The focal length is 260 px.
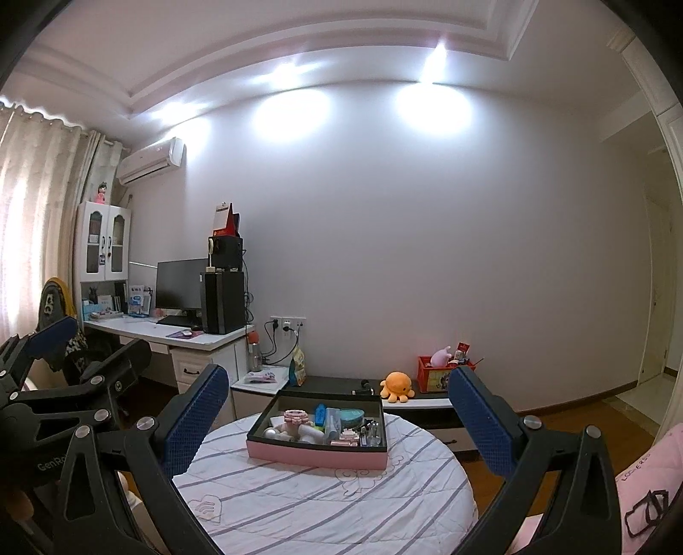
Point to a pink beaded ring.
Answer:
[295, 415]

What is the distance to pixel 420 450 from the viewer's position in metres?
0.465

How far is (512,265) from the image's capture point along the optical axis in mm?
1469

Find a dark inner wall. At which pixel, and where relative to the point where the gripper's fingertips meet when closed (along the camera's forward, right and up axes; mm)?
(327, 401), offset (527, -24, -251)

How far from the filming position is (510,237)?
1460 mm

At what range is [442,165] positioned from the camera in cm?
150.1

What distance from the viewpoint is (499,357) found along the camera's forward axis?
151.1cm

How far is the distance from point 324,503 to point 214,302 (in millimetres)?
1309

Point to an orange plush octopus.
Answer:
(396, 384)

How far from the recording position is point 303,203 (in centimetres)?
164.7

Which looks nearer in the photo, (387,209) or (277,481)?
(277,481)

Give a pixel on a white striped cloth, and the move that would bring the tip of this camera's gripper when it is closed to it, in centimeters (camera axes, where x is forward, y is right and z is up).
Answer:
(320, 508), offset (18.8, -2.6, -31.0)

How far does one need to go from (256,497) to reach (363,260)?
4.674 feet

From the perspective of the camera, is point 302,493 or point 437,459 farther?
point 437,459

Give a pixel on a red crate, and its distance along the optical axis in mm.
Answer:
[435,376], 1375 mm

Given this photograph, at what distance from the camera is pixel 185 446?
6.9 cm

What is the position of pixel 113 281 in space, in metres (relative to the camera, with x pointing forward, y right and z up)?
(1.875, -2.160, 0.107)

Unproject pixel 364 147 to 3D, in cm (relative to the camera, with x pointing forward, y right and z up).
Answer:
(156.9, 18.9, 97.4)

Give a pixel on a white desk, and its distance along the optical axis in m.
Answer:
[188,344], 1.228 m

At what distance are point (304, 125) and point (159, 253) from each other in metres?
1.556

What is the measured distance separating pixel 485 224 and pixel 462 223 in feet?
0.580

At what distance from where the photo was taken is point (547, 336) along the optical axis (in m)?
1.443
